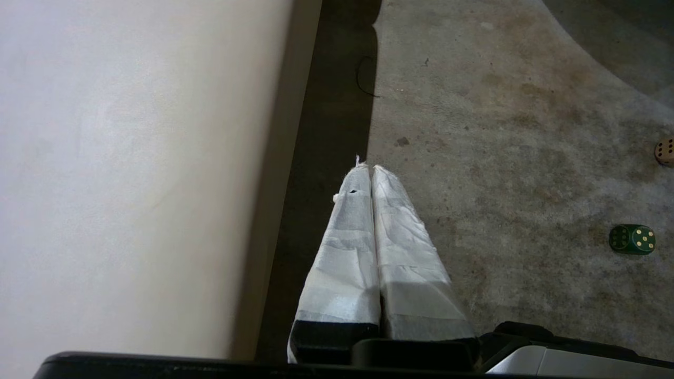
depth at the surface at x=456, y=17	76.2 cm
distance the surface at x=9, y=166 to the surface at x=261, y=29	18.0 cm
farther target (the surface at x=9, y=166, the surface at x=554, y=218)	the surface at x=554, y=218
farther target (the surface at x=304, y=138, the surface at x=71, y=117)	the surface at x=304, y=138
3D dist the surface at x=173, y=223 to the surface at x=71, y=117	9.4 cm
the surface at x=304, y=138 ↔ the surface at x=554, y=218 distance	52.5 cm
